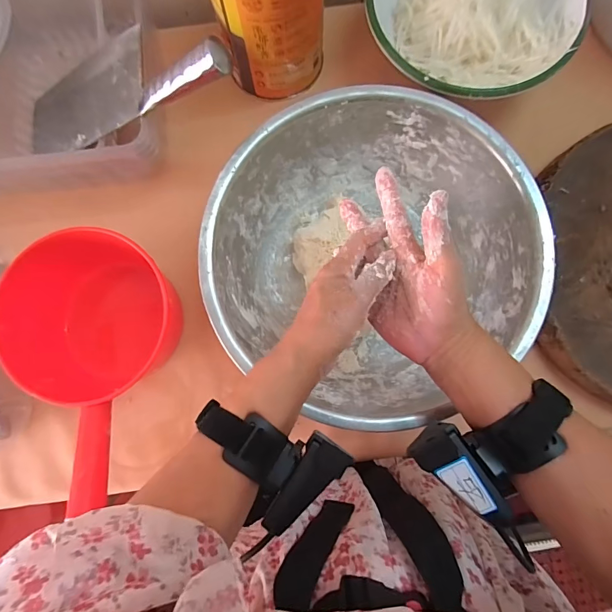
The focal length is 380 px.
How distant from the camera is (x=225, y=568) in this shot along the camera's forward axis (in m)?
0.199

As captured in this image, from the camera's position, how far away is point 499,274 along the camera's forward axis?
42.8 centimetres

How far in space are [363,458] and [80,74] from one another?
0.550m

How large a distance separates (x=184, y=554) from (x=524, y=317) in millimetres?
350

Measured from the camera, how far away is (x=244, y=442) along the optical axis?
9.98 inches

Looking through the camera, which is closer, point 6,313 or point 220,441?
point 220,441

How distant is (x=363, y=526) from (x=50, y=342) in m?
0.400

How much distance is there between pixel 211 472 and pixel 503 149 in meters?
0.399

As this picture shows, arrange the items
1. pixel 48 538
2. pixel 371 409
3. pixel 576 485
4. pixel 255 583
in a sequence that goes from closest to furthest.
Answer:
1. pixel 48 538
2. pixel 576 485
3. pixel 255 583
4. pixel 371 409

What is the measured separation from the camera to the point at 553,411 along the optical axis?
0.831 feet

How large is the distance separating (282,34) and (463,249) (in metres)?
0.318

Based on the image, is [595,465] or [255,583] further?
[255,583]

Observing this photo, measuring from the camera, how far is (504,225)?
0.420 meters

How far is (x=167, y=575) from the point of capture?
0.209 meters

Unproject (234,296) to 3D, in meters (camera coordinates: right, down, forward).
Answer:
(-0.078, -0.010, 0.419)

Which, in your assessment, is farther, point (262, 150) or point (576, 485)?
point (262, 150)

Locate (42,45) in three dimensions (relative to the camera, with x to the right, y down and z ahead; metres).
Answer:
(-0.345, -0.340, 0.502)

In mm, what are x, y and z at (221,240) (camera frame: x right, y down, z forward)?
(-90, -70, 407)

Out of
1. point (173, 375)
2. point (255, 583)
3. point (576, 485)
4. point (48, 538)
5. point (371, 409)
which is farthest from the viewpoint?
point (173, 375)

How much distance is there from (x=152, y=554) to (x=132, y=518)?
0.024 m

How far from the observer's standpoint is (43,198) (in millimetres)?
514

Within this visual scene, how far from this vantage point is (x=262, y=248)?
481 mm

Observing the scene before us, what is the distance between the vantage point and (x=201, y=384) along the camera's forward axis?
0.465 m
